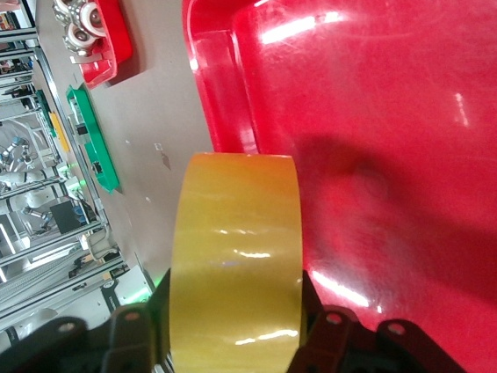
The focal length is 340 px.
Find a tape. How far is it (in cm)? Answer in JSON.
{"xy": [237, 258], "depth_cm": 12.9}
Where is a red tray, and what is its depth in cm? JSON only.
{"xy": [384, 69], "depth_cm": 15.7}
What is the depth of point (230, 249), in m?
0.130
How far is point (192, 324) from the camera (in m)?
0.126
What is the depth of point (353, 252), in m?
0.221
